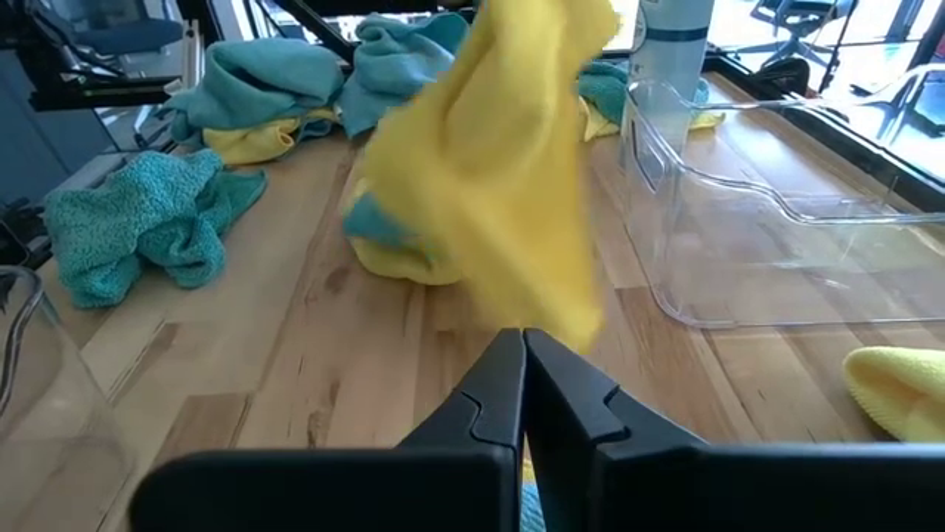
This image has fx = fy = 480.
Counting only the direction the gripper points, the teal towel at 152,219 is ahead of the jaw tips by 9.1 in.
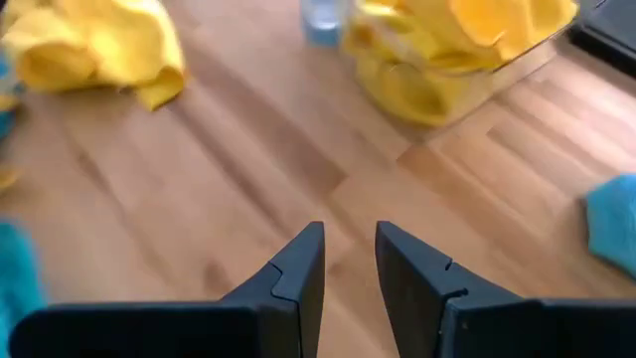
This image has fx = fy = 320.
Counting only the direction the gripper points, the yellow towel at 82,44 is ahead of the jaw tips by 10.5 in.
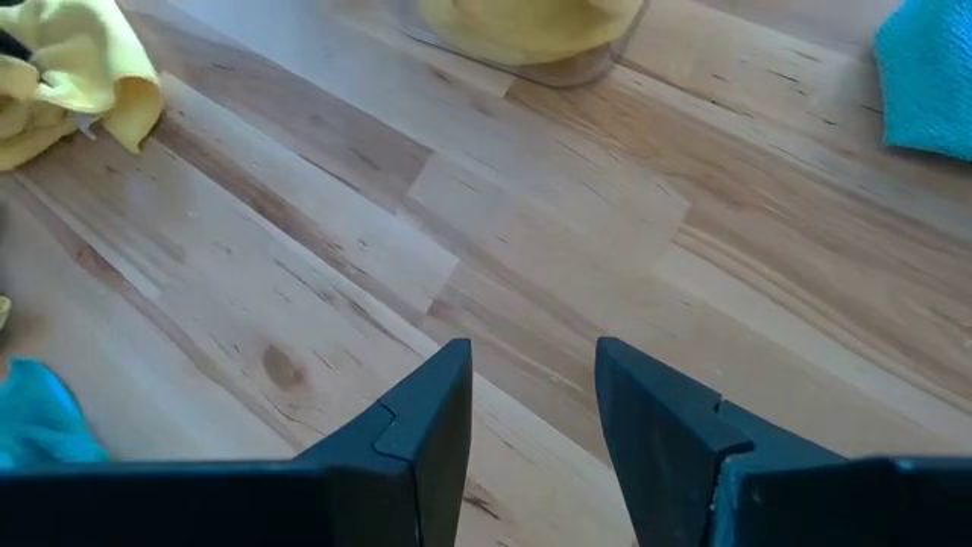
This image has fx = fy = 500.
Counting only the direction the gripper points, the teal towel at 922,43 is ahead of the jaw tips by 4.9 in.
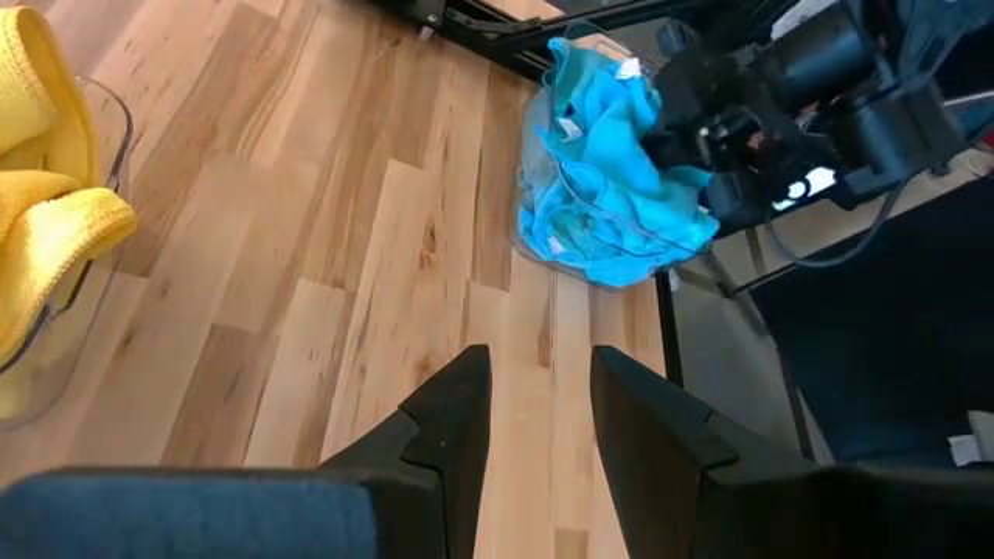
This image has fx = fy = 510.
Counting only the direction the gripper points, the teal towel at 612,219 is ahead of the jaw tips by 12.6 in.
